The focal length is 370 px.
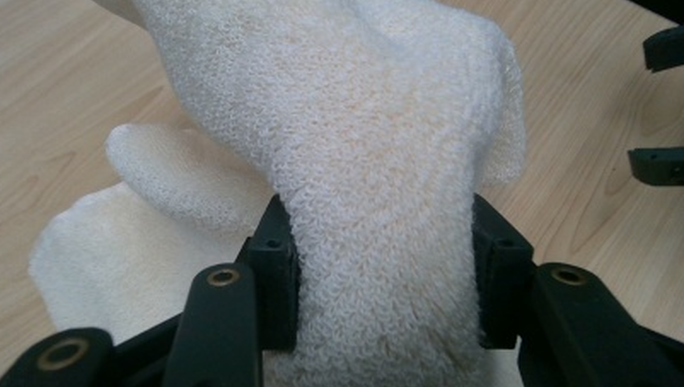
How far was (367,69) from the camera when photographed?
0.091m

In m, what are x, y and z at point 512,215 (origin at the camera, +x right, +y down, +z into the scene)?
(0.105, 0.014, 0.229)

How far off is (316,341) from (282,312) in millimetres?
11

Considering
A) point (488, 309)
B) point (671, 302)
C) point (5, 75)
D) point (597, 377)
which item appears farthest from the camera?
point (5, 75)

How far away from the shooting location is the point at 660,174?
0.195 m

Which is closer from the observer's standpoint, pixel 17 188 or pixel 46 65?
pixel 17 188

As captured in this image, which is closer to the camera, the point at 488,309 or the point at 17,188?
the point at 488,309

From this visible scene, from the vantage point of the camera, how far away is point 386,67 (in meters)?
0.092

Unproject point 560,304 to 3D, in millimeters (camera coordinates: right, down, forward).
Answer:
(36, 19, 62)

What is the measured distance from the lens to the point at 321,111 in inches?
3.43

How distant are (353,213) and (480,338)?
0.124 ft

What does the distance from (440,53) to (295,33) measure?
0.038 m

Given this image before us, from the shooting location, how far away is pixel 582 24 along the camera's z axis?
298 millimetres

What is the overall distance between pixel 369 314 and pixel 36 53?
328 millimetres

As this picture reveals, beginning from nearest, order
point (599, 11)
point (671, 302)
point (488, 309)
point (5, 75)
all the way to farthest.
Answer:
point (488, 309)
point (671, 302)
point (5, 75)
point (599, 11)

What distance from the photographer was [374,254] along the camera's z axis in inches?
3.14

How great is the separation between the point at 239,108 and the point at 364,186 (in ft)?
0.124

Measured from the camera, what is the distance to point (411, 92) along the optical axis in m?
0.090

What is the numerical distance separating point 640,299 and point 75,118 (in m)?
0.369

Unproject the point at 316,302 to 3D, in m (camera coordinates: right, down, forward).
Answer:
(-0.006, 0.024, 0.080)

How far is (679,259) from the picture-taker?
220mm

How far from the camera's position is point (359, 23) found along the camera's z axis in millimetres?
98
